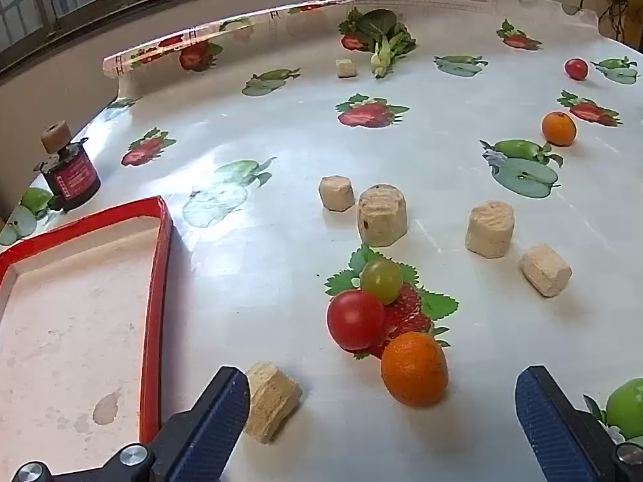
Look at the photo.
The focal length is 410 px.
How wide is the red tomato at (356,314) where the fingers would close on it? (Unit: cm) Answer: approximately 3.0 cm
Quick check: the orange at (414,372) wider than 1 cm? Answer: yep
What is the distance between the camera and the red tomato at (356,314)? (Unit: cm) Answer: approximately 21.0 cm
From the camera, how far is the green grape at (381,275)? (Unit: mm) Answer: approximately 233 mm
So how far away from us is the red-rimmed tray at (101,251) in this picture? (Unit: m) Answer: approximately 0.288 m
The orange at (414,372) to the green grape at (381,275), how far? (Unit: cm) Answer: approximately 7.0 cm
